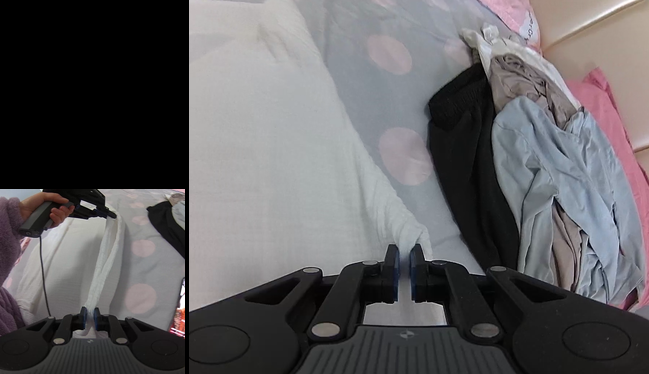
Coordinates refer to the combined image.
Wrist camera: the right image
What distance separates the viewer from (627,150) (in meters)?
0.567

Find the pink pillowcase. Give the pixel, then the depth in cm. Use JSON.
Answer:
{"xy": [637, 198], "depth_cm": 51.6}

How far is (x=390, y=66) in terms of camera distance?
33.0 cm

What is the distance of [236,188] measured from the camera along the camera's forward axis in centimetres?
18.0

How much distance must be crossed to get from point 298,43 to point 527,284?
303 millimetres

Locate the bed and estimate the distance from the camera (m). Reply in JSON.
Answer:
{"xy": [346, 63], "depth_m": 0.284}

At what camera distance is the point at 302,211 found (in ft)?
0.695

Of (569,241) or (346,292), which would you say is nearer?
(346,292)

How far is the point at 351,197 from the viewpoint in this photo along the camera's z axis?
0.246m

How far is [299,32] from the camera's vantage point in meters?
0.250

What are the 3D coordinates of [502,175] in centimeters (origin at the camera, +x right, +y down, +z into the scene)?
(11.8, -1.6, 37.0)

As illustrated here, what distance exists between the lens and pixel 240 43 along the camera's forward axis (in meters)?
0.202

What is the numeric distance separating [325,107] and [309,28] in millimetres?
114

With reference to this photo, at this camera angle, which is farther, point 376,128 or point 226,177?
point 376,128

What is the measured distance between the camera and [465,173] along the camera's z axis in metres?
0.328

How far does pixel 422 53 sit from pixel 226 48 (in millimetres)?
282

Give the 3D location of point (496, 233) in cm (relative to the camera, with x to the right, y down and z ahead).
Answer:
(9.8, 5.9, 33.4)

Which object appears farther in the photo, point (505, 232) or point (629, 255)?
point (629, 255)

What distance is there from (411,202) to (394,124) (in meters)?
0.092

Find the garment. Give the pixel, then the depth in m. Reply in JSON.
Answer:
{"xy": [215, 162], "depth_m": 0.171}
